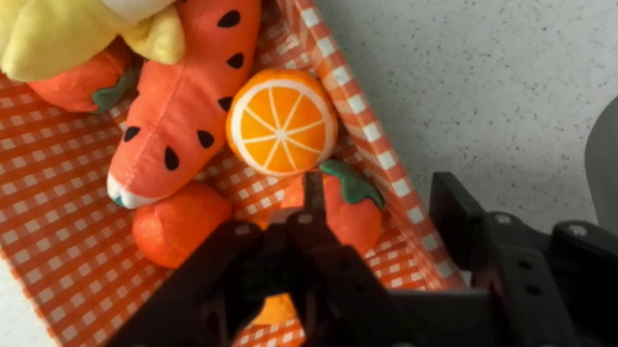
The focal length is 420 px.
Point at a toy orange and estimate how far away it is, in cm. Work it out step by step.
Position in the image: (282, 123)
Edges: (225, 123), (338, 123)
Size in the image = 338 − 225 = 113 px
Real size ≈ 5.5 cm
Distance from the camera = focal length × real size / size in the image = 420 × 5.5 / 113 = 20.4 cm
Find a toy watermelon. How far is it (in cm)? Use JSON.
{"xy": [191, 90], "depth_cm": 20.0}
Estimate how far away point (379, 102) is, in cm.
23.2
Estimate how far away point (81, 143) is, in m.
0.242
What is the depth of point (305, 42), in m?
0.190
